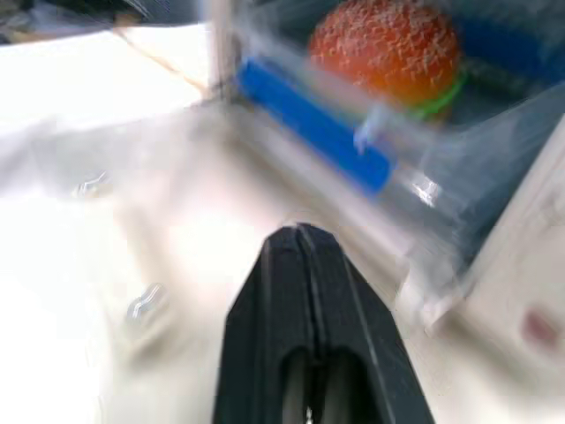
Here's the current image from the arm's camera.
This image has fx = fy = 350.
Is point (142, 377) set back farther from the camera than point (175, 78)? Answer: No.
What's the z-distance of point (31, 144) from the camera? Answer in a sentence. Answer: The distance between the camera and point (31, 144) comes out to 29.5cm.
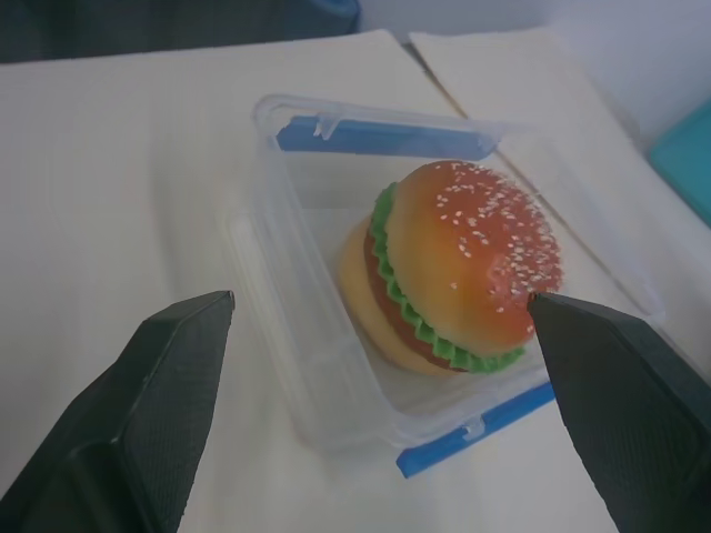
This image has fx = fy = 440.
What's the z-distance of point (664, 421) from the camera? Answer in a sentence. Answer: The distance between the camera and point (664, 421) comes out to 6.1cm.
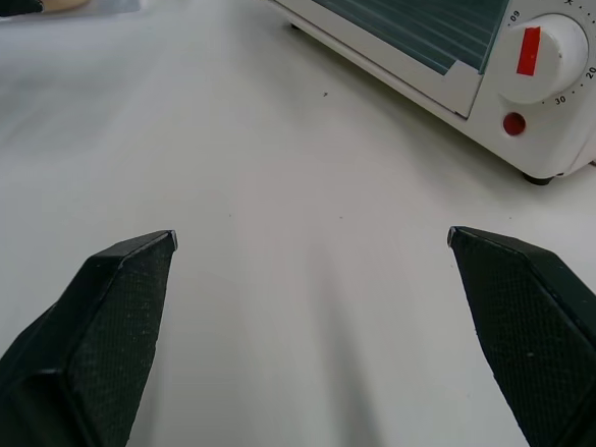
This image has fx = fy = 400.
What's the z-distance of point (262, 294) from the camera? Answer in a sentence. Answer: The distance between the camera and point (262, 294) comes out to 19.0cm.
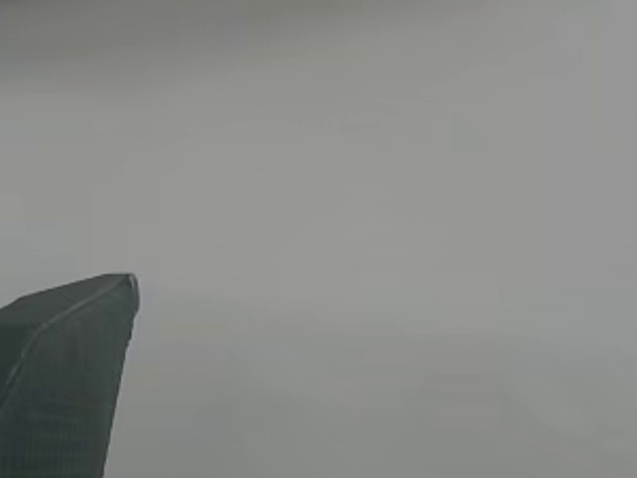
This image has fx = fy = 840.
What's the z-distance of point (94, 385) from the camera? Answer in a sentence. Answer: The distance between the camera and point (94, 385) comes out to 8.7cm.
